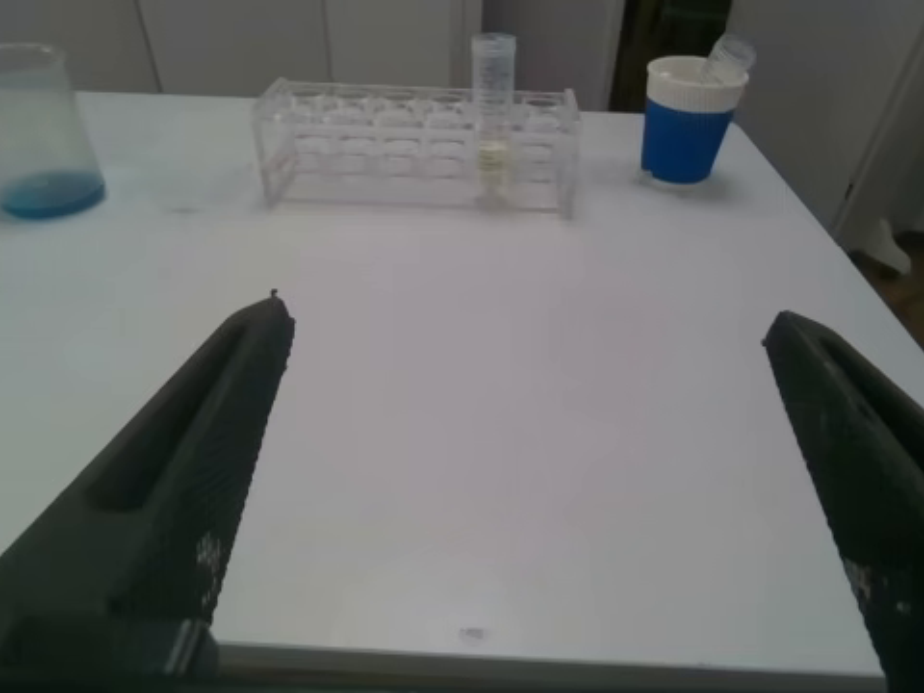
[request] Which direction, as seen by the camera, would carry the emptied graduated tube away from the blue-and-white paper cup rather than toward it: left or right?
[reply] Left
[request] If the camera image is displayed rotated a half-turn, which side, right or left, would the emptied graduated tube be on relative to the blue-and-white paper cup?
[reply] Right
